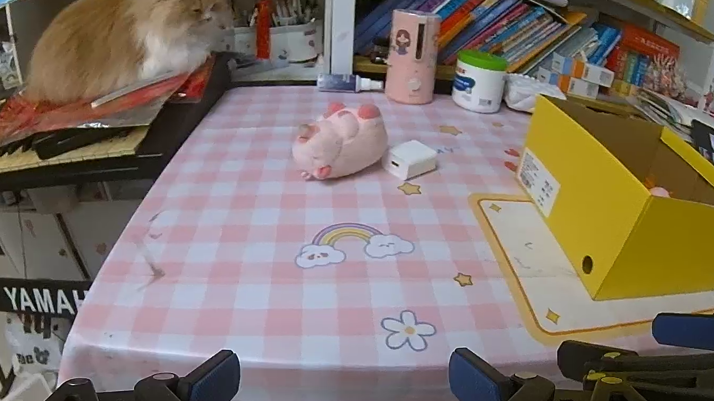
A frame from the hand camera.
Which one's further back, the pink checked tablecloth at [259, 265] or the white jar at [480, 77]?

The white jar.

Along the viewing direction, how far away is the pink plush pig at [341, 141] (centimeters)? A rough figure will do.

40 cm.

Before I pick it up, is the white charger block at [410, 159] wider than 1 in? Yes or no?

Yes.

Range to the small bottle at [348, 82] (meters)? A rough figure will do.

0.65 m.

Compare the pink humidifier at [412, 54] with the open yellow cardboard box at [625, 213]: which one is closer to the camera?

The open yellow cardboard box.

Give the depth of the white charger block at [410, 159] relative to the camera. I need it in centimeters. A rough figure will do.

43 cm.

